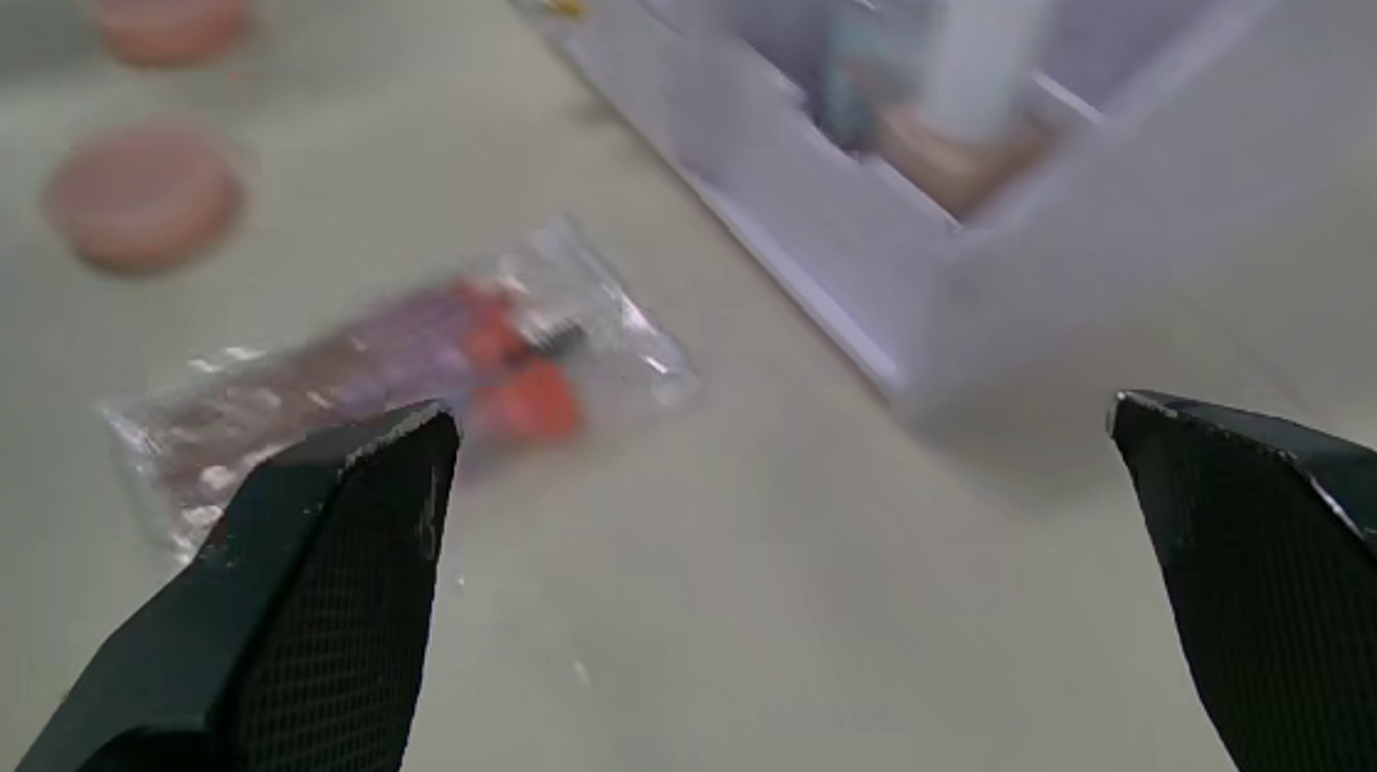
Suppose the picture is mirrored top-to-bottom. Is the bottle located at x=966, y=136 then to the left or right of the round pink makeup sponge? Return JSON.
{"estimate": "right"}
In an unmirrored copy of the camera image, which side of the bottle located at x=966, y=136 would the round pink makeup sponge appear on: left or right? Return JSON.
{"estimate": "left"}
